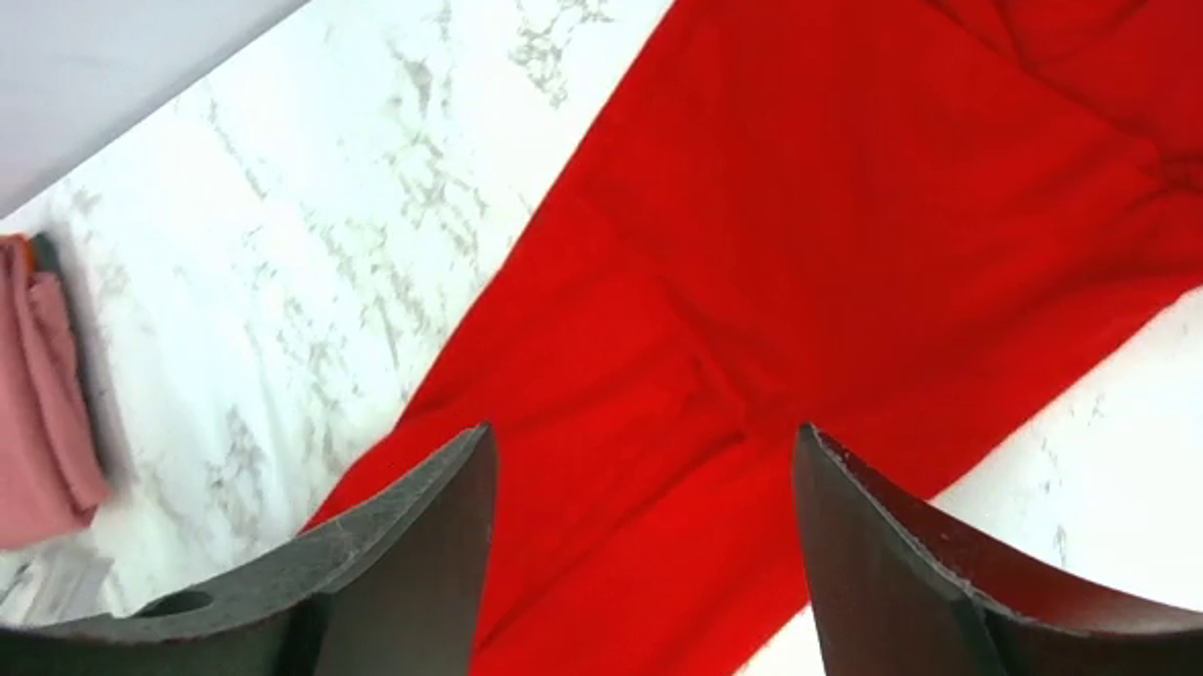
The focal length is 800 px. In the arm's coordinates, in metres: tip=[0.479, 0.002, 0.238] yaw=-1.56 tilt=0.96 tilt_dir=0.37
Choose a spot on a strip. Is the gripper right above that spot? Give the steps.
Strip: pixel (882, 193)
Spot straight below the gripper: (870, 388)
Gap right in the picture ≈ 0.005 m
Gap up in the picture ≈ 0.083 m
Picture right, in the arm's axes = (cos(yaw), sin(yaw)) = (cos(-1.56), sin(-1.56)) = (0.011, -1.000)
Picture up, in the arm's axes = (-sin(yaw), cos(yaw)) = (1.000, 0.011)
Move = gap right · picture right + gap up · picture up = 0.005 · (0.011, -1.000) + 0.083 · (1.000, 0.011) = (0.083, -0.004) m
Goal = tip + move = (0.479, 0.002) + (0.083, -0.004) = (0.562, -0.002) m
Length of the move = √(0.083² + (-0.004)²) = 0.083 m
Lined up (within 0.02 m)? 0.083 ≥ 0.02, so no
